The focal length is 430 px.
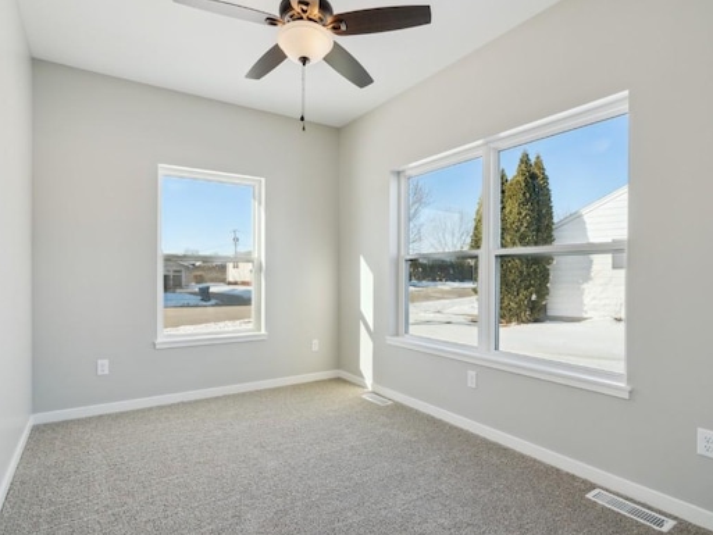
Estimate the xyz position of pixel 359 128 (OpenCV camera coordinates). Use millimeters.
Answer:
(25, -1466, 4528)

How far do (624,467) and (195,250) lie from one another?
145 inches

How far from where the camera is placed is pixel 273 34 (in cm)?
300

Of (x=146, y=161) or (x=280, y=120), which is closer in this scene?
(x=146, y=161)

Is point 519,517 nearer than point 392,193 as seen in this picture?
Yes

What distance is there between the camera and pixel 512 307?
10.2 ft

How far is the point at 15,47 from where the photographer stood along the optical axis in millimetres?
2616

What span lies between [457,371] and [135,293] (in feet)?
9.16

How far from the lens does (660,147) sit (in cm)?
219

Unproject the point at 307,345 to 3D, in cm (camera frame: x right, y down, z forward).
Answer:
(-53, 85, 463)

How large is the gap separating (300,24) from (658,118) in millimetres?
1868

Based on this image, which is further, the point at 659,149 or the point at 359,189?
the point at 359,189

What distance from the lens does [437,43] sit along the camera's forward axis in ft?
10.1

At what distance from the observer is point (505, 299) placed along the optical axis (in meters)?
3.17

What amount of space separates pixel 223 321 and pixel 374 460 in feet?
7.23

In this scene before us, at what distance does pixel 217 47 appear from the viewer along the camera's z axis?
10.3ft

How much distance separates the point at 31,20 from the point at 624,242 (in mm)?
3981

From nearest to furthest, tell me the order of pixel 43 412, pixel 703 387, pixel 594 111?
pixel 703 387 → pixel 594 111 → pixel 43 412

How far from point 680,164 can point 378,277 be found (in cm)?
258

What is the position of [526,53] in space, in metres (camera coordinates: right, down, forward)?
(1.11, -1.41, 2.84)

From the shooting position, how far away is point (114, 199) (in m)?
3.59

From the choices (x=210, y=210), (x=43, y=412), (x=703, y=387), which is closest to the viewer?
(x=703, y=387)

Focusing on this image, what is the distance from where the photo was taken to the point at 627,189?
93.6 inches
